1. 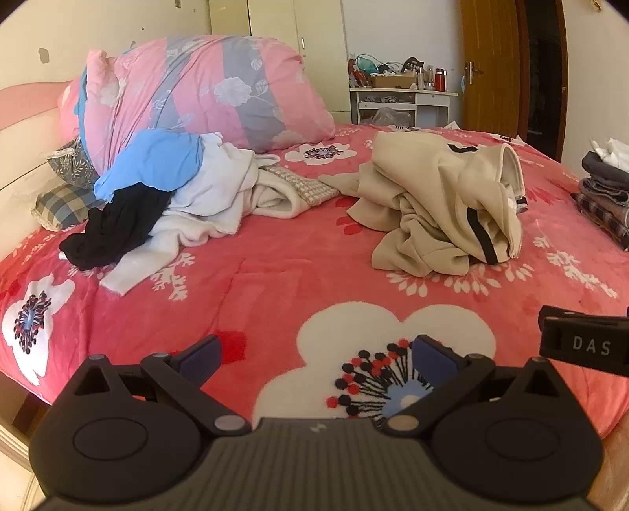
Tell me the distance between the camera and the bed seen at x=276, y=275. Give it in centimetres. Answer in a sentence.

From the viewpoint of this photo, the bed seen at x=276, y=275 is 36.9 cm away.

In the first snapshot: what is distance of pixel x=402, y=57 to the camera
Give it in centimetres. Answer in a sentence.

The distance between the lens and pixel x=402, y=57 is 187.8 cm.

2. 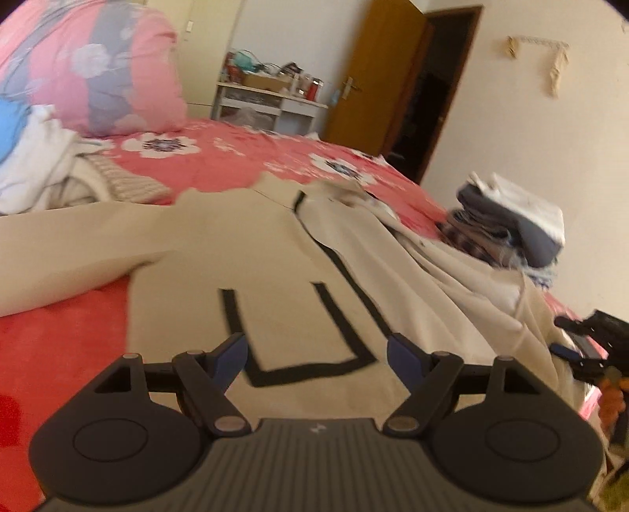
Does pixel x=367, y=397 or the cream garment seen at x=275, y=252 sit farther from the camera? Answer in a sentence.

Comparing the cream garment seen at x=275, y=252 and pixel x=367, y=397, the more distant object is the cream garment seen at x=275, y=252.

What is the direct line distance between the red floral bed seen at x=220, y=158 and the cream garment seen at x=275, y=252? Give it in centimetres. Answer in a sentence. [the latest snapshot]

The segment joining the red floral bed seen at x=220, y=158 and the cream garment seen at x=275, y=252 has a length of 45.4 cm.

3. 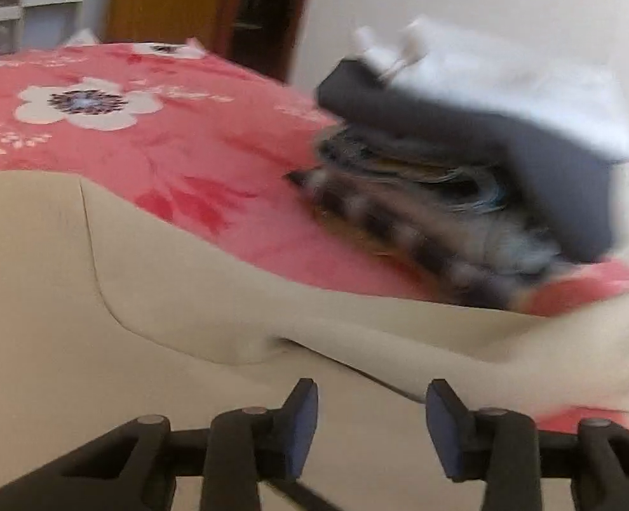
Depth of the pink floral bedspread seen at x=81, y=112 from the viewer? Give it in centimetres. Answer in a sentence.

Along the camera's viewing axis, the pink floral bedspread seen at x=81, y=112 is 57.4 cm out.

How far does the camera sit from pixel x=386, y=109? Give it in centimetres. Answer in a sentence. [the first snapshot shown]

The camera is separated from pixel x=386, y=109 by 185.9 cm.

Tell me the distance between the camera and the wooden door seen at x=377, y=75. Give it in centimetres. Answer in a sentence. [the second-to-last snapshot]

In camera coordinates, the wooden door seen at x=377, y=75 has a depth of 195.9 cm.

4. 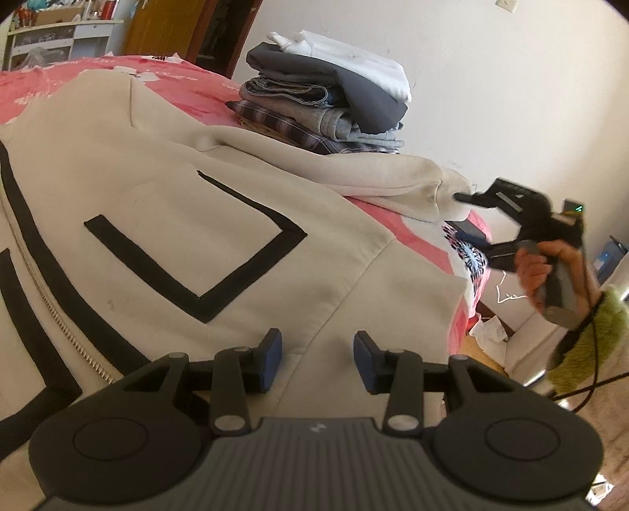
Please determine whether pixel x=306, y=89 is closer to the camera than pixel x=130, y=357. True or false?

false

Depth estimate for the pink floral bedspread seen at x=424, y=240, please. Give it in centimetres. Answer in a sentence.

Measured from the camera, the pink floral bedspread seen at x=424, y=240 is 35.1 cm away.

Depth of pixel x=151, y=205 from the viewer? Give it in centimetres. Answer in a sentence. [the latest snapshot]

The depth of pixel x=151, y=205 is 18.4 cm.

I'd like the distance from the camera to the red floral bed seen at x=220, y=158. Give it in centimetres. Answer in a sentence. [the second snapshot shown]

The distance between the lens and the red floral bed seen at x=220, y=158 is 67.2 cm.

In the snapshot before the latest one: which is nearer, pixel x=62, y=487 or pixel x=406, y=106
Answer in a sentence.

Measured from the camera, the closer of pixel x=62, y=487 and pixel x=406, y=106 is pixel x=62, y=487.

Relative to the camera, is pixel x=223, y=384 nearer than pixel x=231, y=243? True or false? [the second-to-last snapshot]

true

